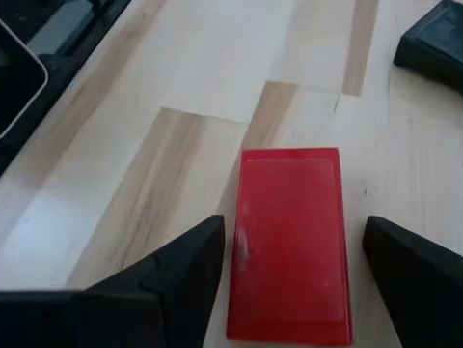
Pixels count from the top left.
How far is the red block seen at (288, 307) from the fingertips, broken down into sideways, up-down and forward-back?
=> 0.5 cm to the left / 0.5 cm down / 3.1 cm back
